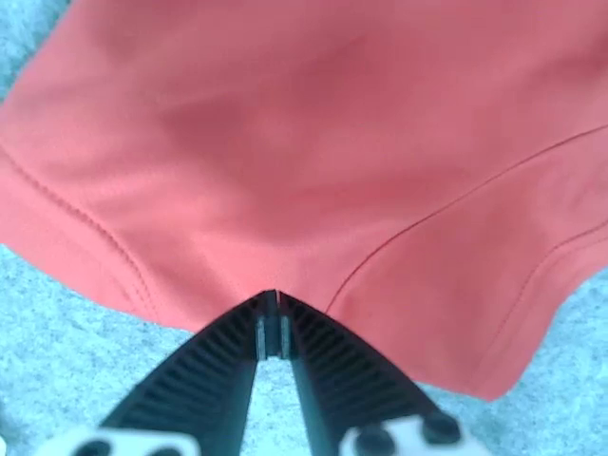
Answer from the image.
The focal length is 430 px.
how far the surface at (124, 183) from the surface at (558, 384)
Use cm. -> 21.2 cm
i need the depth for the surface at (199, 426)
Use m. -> 0.082 m
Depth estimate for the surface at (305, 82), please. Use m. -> 0.135 m
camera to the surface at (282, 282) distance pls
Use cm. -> 16.3 cm
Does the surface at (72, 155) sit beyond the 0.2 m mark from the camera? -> no
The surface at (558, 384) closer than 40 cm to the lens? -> yes
